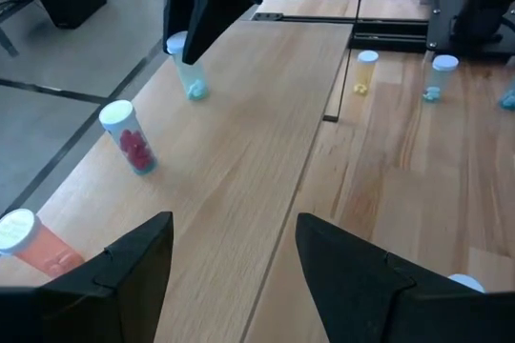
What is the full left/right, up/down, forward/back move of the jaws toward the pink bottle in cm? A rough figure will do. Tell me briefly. 12 centimetres left, 4 centimetres down and 5 centimetres forward in the gripper frame.
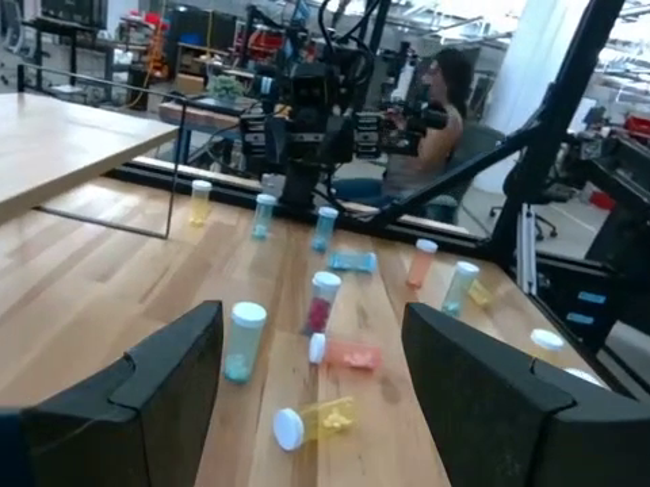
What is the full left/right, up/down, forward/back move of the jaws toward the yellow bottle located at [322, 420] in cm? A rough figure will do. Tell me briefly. 2 centimetres right, 18 centimetres down and 17 centimetres forward in the gripper frame.
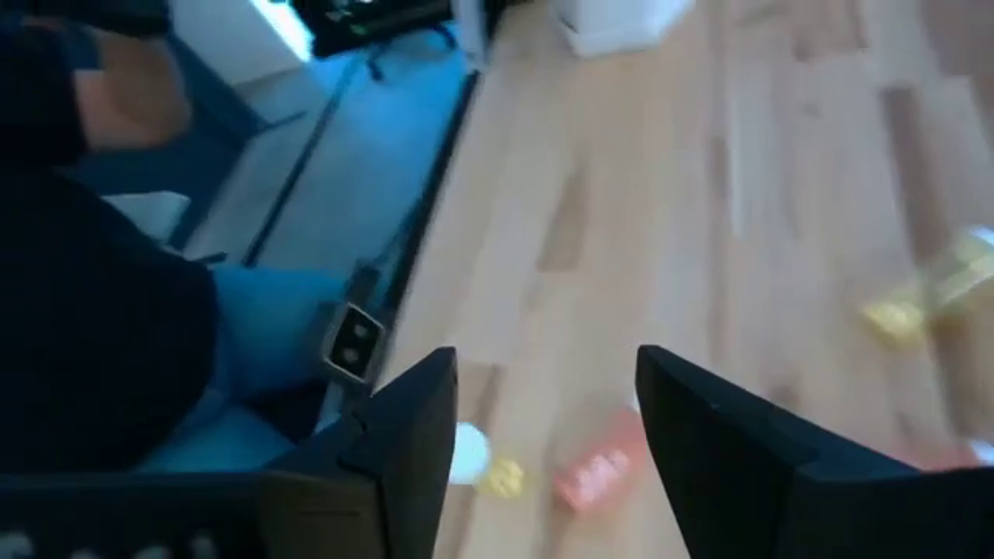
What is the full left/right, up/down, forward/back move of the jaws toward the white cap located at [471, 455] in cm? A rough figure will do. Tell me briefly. 3 centimetres left, 10 centimetres down and 9 centimetres forward in the gripper frame.
